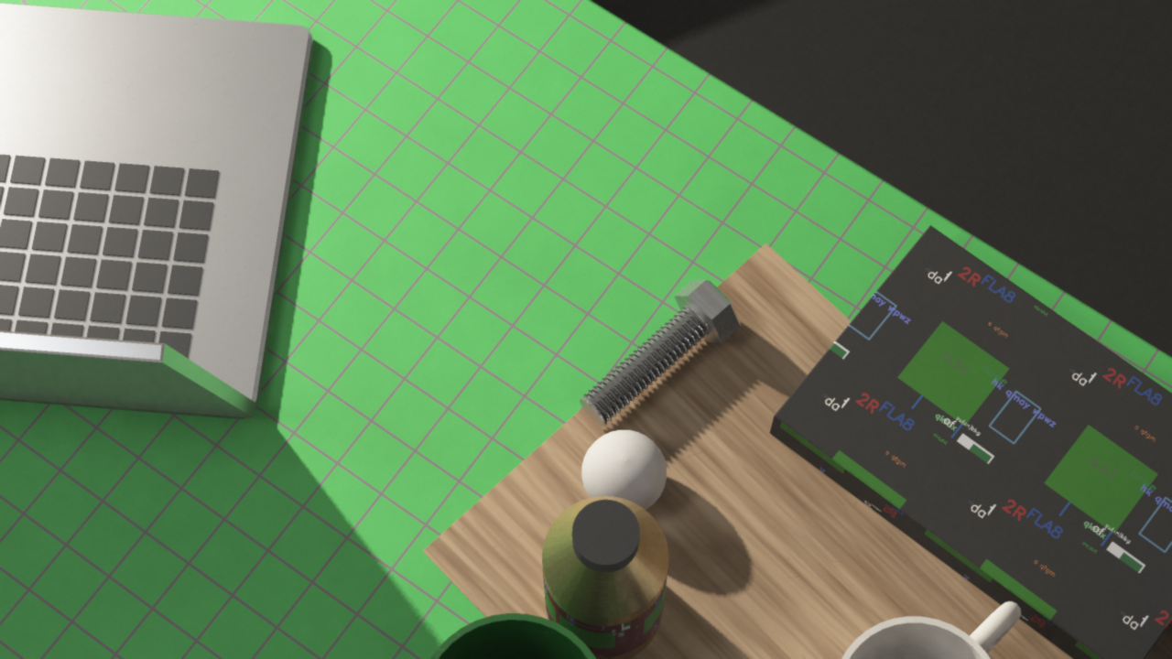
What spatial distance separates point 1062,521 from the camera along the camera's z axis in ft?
3.329

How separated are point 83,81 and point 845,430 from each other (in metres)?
0.458

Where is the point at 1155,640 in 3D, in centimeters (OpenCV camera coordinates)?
(27.5, 15.0, 99.2)

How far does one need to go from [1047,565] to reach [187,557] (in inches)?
16.91

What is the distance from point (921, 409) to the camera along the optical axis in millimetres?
1037

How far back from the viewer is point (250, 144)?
3.654 feet

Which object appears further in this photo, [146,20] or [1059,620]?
[146,20]

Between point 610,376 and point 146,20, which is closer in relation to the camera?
point 610,376

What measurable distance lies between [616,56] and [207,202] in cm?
24.0

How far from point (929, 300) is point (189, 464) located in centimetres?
39.1

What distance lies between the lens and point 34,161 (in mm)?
1109

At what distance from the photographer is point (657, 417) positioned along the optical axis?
1065 millimetres

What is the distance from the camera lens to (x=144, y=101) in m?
1.124

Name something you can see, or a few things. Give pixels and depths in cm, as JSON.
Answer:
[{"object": "bolt", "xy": [664, 349], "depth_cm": 105.4}]

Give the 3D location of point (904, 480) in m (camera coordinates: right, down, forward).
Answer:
(0.158, 0.075, 1.023)

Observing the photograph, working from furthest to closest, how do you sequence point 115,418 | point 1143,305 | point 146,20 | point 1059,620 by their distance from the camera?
point 1143,305 > point 146,20 > point 115,418 > point 1059,620

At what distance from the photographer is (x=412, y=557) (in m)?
1.039

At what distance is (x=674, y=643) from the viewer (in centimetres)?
102.1
